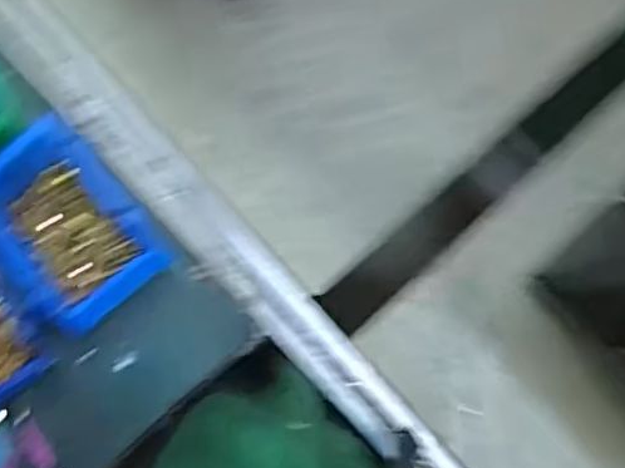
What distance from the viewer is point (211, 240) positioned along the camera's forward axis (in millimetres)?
643

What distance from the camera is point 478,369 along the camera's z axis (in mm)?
627

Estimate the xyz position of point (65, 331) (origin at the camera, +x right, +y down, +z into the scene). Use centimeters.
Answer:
(-21.1, 8.4, 57.6)

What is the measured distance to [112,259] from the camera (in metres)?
0.60

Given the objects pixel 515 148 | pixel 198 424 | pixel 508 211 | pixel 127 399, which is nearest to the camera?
pixel 198 424

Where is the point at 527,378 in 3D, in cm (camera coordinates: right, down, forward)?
(18.4, 12.7, 63.4)

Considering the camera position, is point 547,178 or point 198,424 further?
point 547,178

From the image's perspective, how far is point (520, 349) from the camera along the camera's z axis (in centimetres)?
63.4

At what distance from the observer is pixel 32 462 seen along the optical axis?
1.917 ft

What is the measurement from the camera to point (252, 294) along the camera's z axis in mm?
637

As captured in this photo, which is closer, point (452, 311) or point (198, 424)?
point (198, 424)

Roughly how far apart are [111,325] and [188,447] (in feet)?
0.47

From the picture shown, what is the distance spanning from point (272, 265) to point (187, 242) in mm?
81

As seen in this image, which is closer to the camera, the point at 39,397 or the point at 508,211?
the point at 39,397

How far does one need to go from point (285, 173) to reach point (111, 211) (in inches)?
6.33

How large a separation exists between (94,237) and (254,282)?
0.15 m

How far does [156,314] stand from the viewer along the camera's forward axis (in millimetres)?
621

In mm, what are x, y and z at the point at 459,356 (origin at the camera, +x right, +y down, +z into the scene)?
(126, 108, 626)

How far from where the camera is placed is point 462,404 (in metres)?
0.62

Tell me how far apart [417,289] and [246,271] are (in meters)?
0.15

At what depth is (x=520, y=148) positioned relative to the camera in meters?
0.80

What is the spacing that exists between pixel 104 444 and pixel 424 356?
0.30 metres

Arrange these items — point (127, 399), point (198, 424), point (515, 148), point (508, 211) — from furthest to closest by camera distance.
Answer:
point (515, 148) > point (508, 211) > point (127, 399) > point (198, 424)
